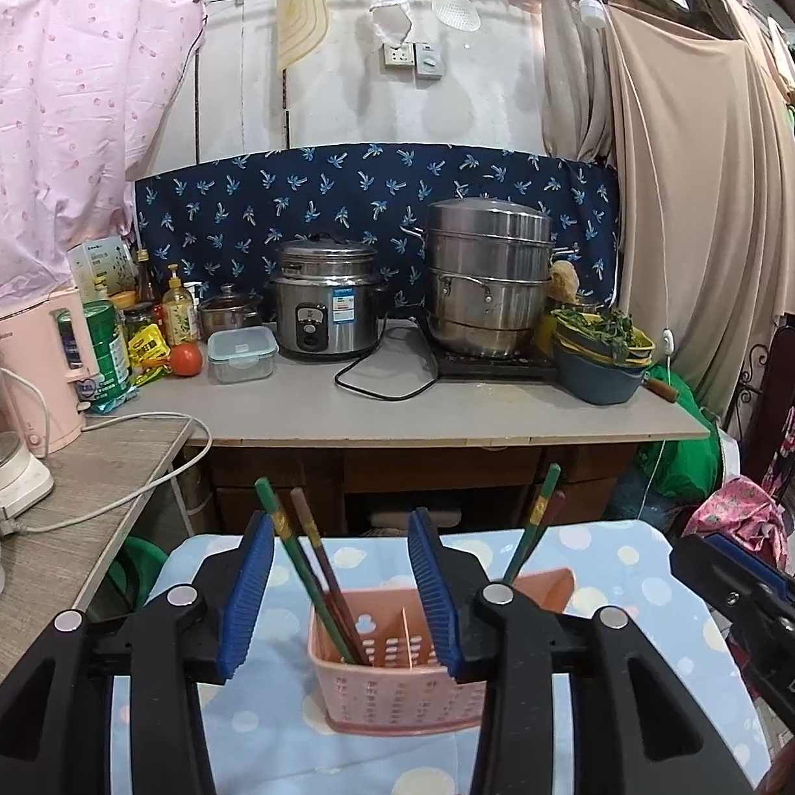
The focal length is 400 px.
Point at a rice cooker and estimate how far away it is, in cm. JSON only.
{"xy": [328, 287], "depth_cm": 82.0}
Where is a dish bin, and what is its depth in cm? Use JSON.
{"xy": [390, 697], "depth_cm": 22.2}
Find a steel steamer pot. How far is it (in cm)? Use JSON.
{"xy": [487, 249], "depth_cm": 69.1}
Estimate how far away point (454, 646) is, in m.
0.066
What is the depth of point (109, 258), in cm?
93.1
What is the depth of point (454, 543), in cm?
46.7
